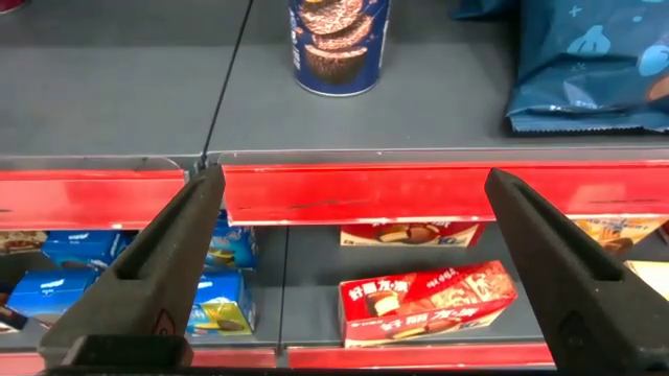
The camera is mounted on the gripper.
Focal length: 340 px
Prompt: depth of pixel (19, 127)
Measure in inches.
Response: 8.7 in

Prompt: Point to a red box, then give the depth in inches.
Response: (429, 303), 18.4 in

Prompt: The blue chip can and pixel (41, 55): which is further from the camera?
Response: pixel (41, 55)

